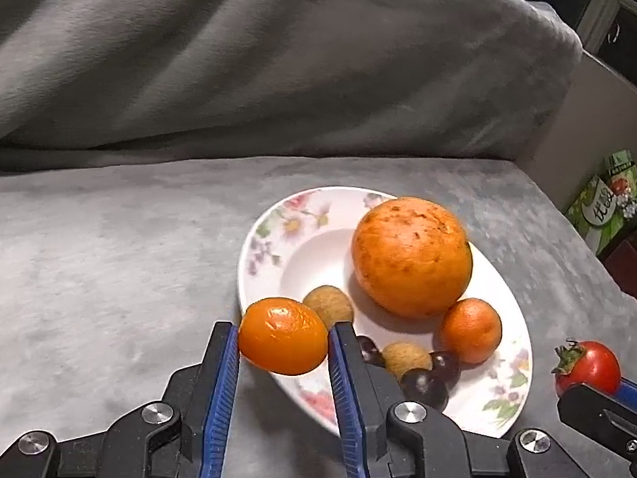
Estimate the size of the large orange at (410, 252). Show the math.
Physical size: about 6.7 cm
Edge pixels: (400, 198), (424, 317)
Apparent size = sqrt((424 - 400)^2 + (317 - 198)^2) = 121 px
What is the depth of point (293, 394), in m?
0.155
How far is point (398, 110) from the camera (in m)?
0.352
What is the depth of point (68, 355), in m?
0.168
